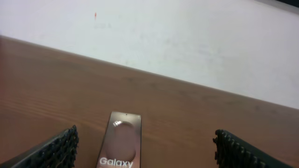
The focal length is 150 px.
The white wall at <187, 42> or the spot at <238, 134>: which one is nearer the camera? The spot at <238, 134> is closest.
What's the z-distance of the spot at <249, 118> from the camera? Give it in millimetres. I'd estimate 533 millimetres.
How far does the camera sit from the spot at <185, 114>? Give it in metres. That's 0.453 metres.
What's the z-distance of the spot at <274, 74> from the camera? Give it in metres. Maybe 0.648 metres.
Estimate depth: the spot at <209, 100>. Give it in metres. I'd say 0.569 metres.
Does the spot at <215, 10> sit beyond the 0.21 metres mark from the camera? yes
